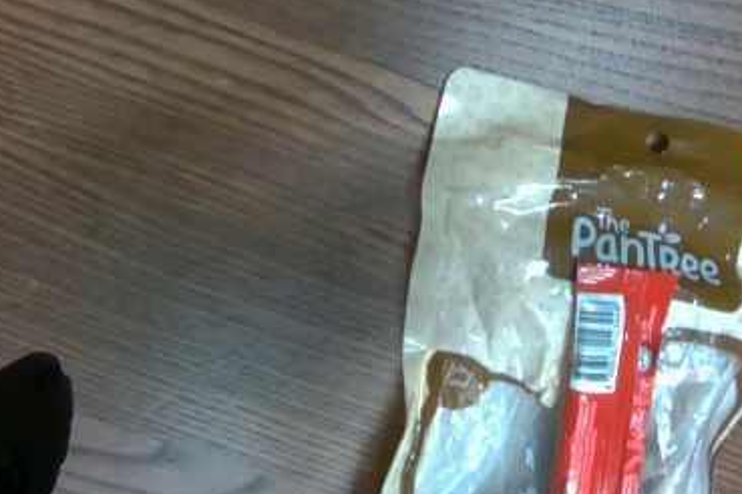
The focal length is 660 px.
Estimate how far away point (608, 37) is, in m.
0.232
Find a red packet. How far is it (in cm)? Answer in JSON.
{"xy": [620, 296], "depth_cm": 21.3}
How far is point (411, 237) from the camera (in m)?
0.239
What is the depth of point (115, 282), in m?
0.240
